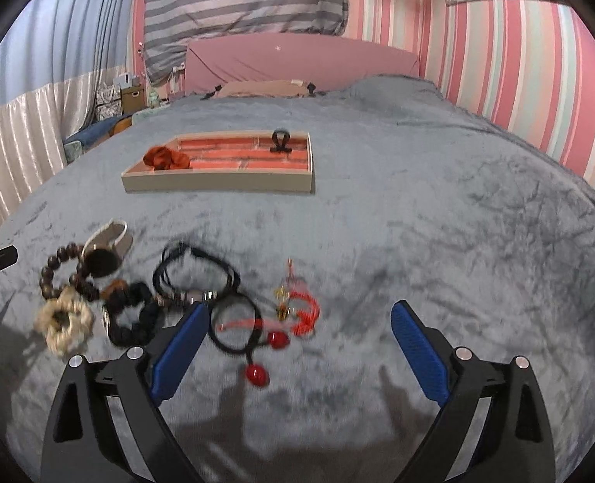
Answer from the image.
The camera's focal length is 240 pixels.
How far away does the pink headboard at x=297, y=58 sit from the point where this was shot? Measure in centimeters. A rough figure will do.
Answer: about 148 centimeters
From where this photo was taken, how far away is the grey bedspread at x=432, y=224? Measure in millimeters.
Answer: about 295 millimeters
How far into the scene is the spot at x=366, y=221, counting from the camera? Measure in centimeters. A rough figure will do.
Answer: about 29 centimeters
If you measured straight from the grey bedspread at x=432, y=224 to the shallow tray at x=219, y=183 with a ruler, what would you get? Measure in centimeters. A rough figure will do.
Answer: about 31 centimeters
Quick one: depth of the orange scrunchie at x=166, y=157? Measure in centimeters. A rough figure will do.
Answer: about 35 centimeters
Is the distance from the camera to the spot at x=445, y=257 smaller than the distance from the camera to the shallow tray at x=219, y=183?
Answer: yep
